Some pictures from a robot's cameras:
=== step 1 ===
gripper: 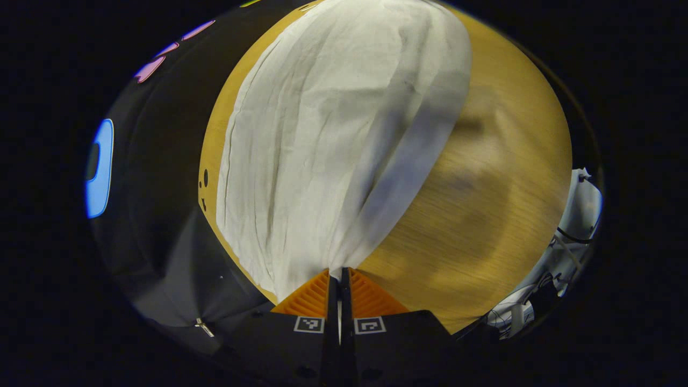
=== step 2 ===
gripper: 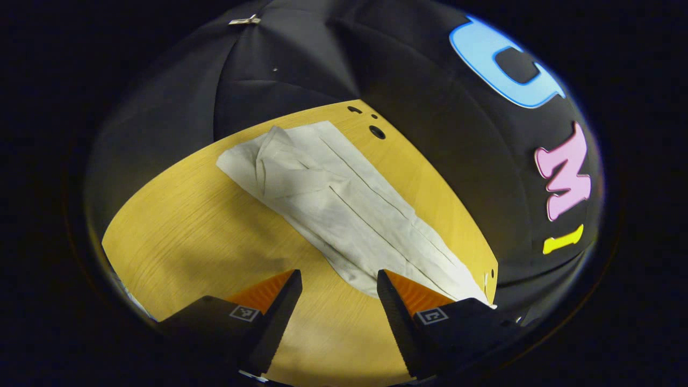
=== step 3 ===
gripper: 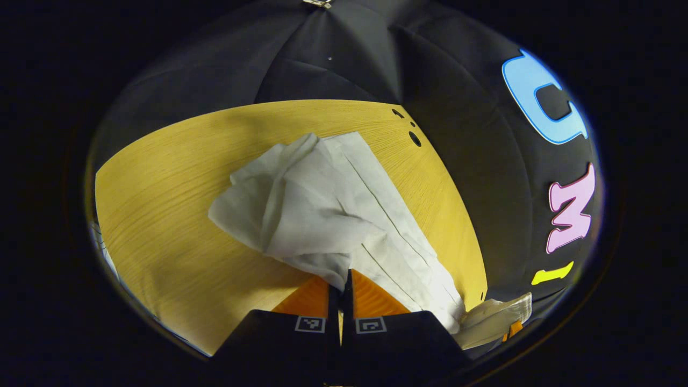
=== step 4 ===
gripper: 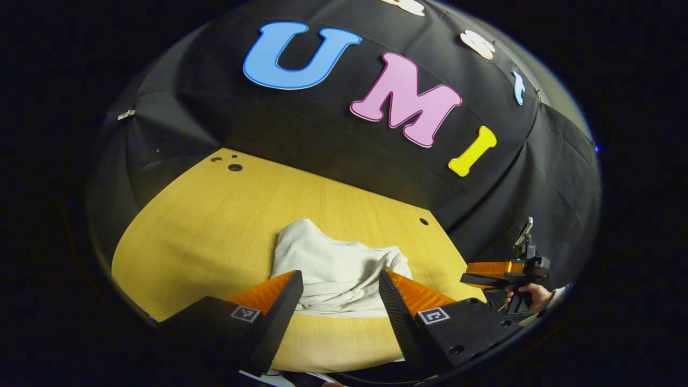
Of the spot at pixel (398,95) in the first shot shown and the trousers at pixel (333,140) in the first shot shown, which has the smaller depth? the spot at pixel (398,95) in the first shot shown
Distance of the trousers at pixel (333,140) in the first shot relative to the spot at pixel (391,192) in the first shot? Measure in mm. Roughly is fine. about 69 mm
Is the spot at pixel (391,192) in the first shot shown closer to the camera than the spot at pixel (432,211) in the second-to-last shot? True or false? true
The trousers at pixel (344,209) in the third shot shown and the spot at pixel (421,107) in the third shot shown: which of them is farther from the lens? the spot at pixel (421,107) in the third shot shown
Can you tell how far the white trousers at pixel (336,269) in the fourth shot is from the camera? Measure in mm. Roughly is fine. about 289 mm
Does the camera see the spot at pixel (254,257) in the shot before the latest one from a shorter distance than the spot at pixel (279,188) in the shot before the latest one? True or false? true
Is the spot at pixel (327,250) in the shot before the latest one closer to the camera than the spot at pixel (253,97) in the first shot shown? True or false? true
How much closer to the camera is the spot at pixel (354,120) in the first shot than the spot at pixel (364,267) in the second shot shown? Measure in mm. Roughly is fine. 89 mm
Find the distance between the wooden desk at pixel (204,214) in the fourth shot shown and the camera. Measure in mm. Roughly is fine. about 327 mm
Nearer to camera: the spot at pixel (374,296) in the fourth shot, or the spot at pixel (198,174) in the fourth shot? the spot at pixel (374,296) in the fourth shot
